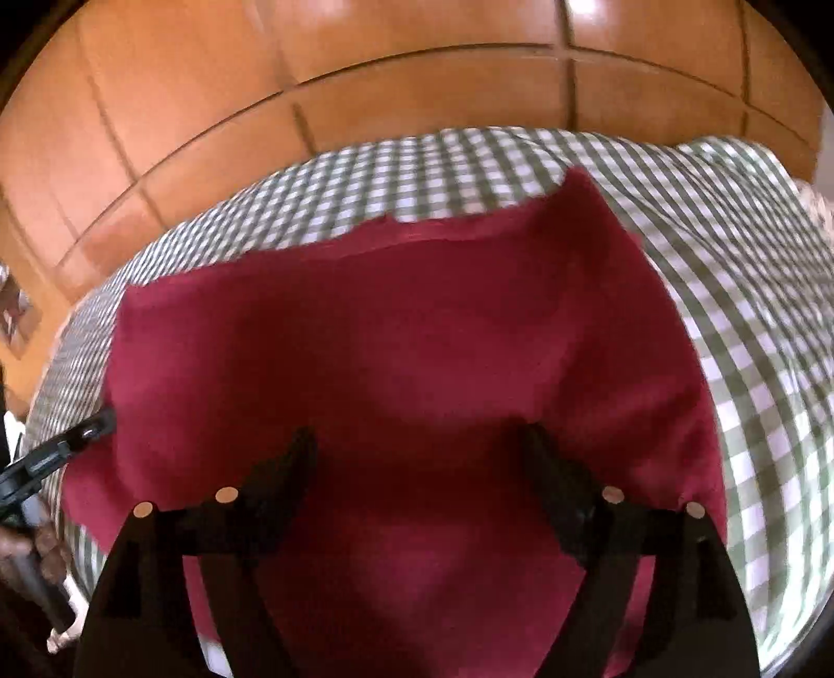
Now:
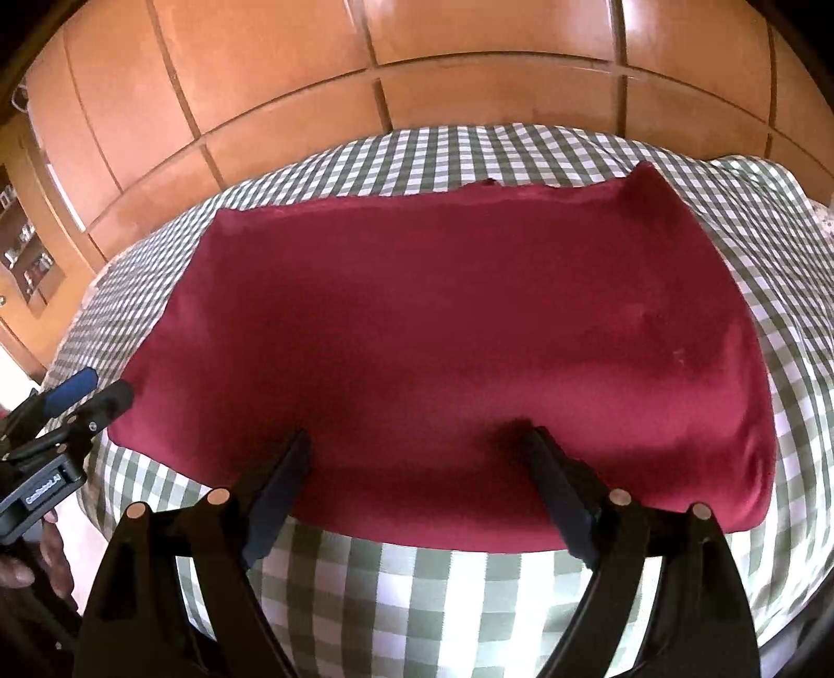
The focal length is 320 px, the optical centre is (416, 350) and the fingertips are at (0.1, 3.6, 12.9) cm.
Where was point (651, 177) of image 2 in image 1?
[580, 192]
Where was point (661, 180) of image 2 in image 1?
[592, 195]
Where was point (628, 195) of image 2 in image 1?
[549, 219]
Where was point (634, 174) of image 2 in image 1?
[561, 191]
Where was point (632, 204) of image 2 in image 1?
[553, 233]
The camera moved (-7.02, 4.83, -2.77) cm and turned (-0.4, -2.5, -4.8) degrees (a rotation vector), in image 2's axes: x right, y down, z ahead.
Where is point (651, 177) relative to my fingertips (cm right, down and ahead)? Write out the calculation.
Same point in image 1: (580, 192)
Lens distortion: too large to triangulate
Depth by eye ≈ 15.5 cm
Right of the camera ≈ 16.6 cm
Down from the camera ≈ -12.2 cm
From the fingertips = (right, down, depth) - fingertips = (16.6, -12.2, 15.5) - (0.1, 3.6, 12.9) = (16.5, -15.8, 2.6) cm
Between the fingers? no
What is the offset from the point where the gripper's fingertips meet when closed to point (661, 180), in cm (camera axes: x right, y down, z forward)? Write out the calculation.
Same point in image 1: (592, 195)
Lens distortion: too large to triangulate
Depth by eye ≈ 14.9 cm
Right of the camera ≈ 17.0 cm
Down from the camera ≈ -11.8 cm
From the fingertips = (right, down, depth) - fingertips = (17.0, -11.8, 14.9) - (0.1, 3.6, 12.9) = (16.9, -15.4, 2.0) cm
Between the fingers? no
